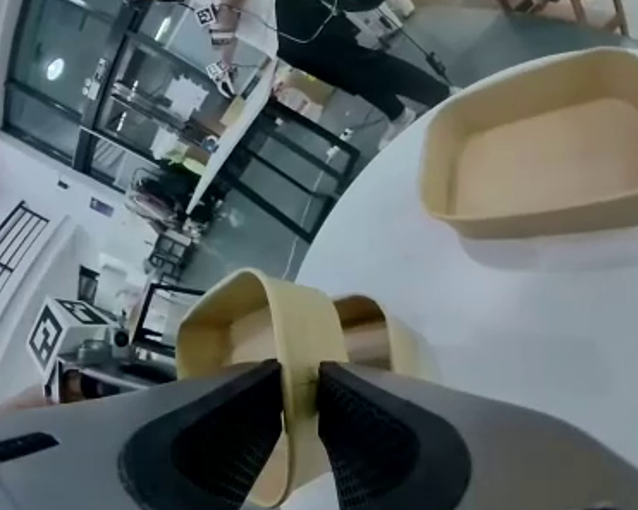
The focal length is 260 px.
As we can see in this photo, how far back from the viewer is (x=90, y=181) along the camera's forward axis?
132.67 inches

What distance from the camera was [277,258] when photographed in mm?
1992

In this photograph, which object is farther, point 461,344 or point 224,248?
point 224,248

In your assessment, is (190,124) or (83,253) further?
(83,253)

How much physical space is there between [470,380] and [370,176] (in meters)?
0.24

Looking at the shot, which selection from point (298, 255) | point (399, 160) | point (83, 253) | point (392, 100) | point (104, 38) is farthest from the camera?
point (83, 253)

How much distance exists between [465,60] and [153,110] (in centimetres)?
383.0

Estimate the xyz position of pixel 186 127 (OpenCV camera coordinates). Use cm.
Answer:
(-193.7, -186.8, 329.1)

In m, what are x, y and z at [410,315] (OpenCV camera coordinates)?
(0.071, 0.047, 0.197)

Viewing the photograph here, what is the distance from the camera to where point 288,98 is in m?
2.31

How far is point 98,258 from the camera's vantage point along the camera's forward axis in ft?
13.89

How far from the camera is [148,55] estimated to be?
8.116 ft

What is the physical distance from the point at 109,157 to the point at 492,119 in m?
4.96

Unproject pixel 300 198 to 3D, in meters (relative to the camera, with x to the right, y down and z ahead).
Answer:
(-0.143, -0.436, 1.964)

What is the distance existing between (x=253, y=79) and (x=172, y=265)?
339.5cm

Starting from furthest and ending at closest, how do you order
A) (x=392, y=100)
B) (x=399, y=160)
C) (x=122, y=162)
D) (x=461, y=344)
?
1. (x=122, y=162)
2. (x=392, y=100)
3. (x=399, y=160)
4. (x=461, y=344)

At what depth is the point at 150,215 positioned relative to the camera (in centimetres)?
372.4

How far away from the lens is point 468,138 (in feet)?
0.65

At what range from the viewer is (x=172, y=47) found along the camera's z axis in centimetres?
249.6

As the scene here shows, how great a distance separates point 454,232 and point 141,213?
471.7cm

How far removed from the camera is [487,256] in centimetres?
16.7

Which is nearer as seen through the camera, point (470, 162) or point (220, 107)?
point (470, 162)

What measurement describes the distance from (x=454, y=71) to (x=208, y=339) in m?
1.69
